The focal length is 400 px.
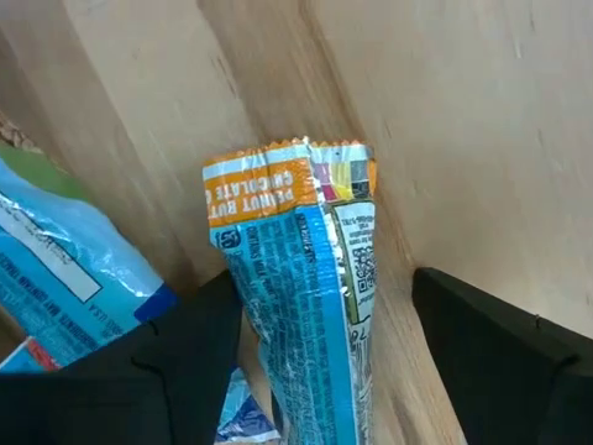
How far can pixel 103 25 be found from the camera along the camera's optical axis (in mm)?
95

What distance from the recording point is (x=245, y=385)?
4.51 inches

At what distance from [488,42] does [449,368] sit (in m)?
0.074

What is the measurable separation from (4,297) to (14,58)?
0.058m

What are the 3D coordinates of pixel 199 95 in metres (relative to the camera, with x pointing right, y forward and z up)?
(-0.024, 0.098, 0.031)

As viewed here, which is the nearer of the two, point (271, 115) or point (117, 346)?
point (117, 346)

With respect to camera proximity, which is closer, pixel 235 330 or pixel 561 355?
pixel 561 355

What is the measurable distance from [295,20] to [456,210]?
6.0 centimetres

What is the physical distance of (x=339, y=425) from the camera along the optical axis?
0.312ft

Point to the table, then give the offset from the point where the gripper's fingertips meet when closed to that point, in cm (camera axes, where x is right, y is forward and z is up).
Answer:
(503, 124), offset (3.7, -1.5, 4.1)

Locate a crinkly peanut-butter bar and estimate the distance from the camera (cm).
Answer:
(305, 272), 8.6 cm

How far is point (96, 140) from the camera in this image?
4.08 inches

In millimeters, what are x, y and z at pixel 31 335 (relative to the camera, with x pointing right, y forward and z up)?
(-67, 102, -29)

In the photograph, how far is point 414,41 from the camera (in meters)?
0.090

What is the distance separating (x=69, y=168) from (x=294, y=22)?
0.226 ft

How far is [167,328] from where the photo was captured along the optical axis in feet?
0.233

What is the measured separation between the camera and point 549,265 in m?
0.104

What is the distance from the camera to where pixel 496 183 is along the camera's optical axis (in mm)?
99
